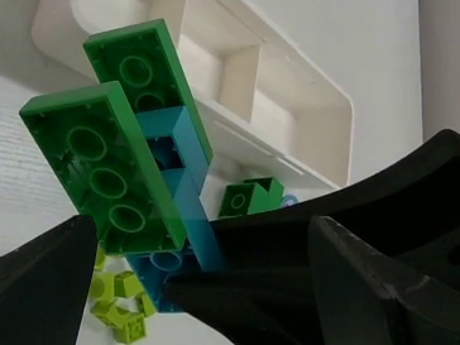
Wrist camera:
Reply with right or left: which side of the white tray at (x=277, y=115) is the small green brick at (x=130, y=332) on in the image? Left
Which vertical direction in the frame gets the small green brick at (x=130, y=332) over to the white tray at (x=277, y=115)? Up
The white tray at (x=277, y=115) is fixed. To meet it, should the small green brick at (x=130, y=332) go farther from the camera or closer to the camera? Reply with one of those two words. Farther
